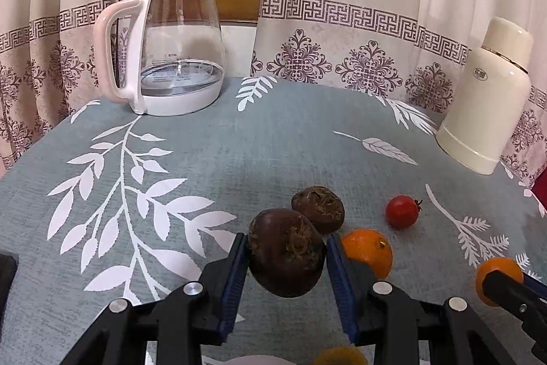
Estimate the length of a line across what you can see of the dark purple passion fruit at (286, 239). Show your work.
Physical size ≈ 4.2 cm
Endpoints: (286, 208), (286, 298)
Apparent size = 298 - 208 = 90 px
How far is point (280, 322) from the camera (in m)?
0.133
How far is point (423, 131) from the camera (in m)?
0.401
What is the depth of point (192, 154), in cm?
24.6
